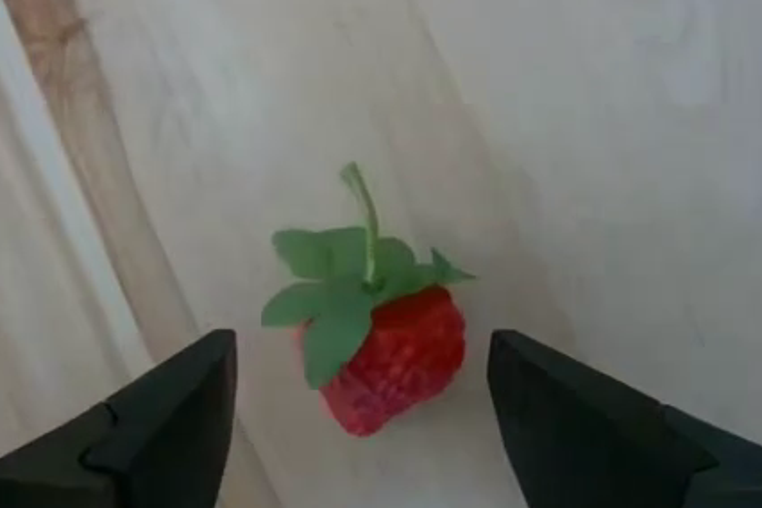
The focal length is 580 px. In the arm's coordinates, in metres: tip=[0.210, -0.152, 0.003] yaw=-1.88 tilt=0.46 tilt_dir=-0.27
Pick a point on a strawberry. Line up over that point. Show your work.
Strawberry: at (385, 353)
Going straight down, the gripper lands at: (376, 360)
Gap right in the image: about 0.002 m
Gap up in the image: about 0.002 m
Image right, in the arm's axes = (cos(yaw), sin(yaw)) = (cos(-1.88), sin(-1.88)) = (-0.304, -0.953)
Image up, in the arm's axes = (-sin(yaw), cos(yaw)) = (0.953, -0.304)
Move = gap right * image right + gap up * image up = 0.002 * (-0.304, -0.953) + 0.002 * (0.953, -0.304) = (0.001, -0.003) m
Goal = tip + move = (0.210, -0.152) + (0.001, -0.003) = (0.211, -0.155) m
Length of the move = sqrt(0.001^2 + (-0.003)^2) = 0.003 m
Lined up already (within 0.02 m)? 0.003 < 0.02, so yes
